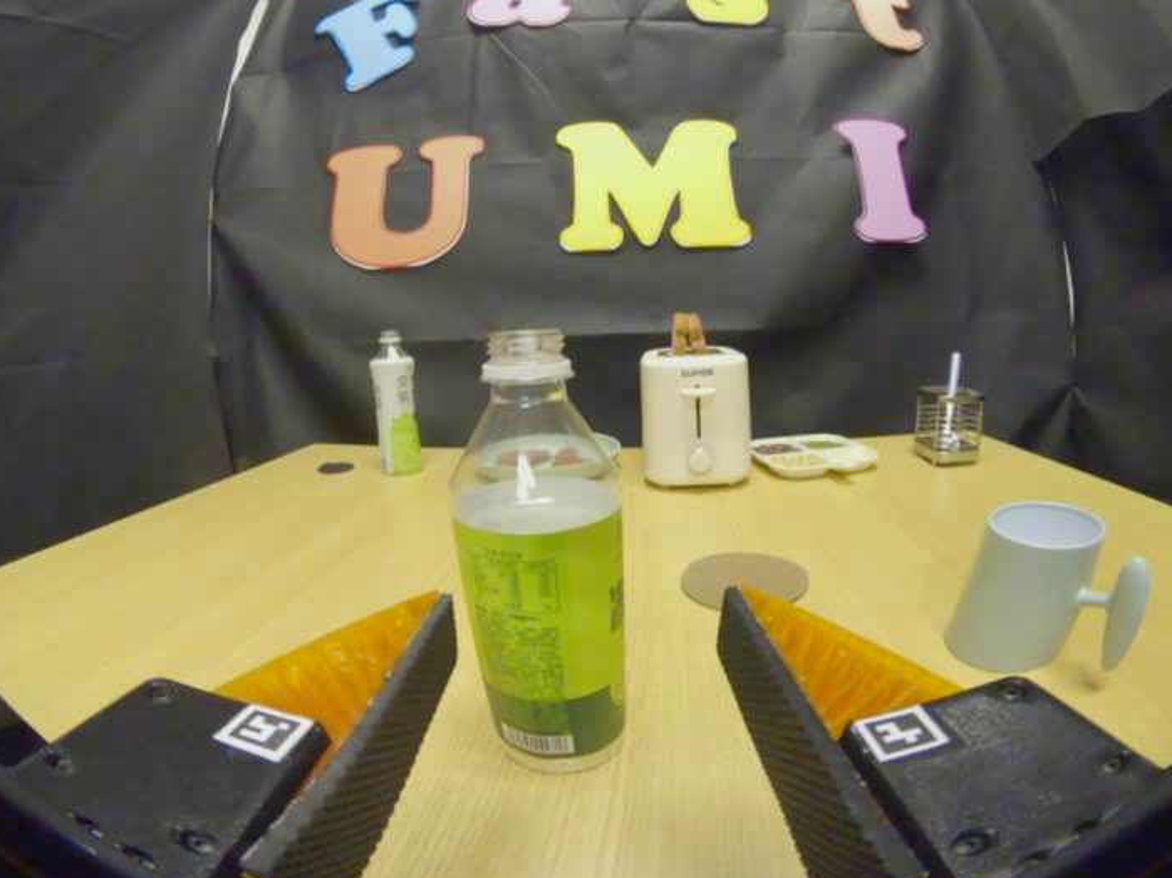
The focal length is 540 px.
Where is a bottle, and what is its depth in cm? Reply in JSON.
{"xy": [534, 486], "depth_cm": 15.4}
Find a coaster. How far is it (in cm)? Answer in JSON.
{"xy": [726, 570], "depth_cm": 35.9}
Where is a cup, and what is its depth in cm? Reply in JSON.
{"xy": [1031, 570], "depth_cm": 17.5}
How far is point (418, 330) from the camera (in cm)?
89.7
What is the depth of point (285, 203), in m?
0.837
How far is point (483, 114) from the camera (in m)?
0.887
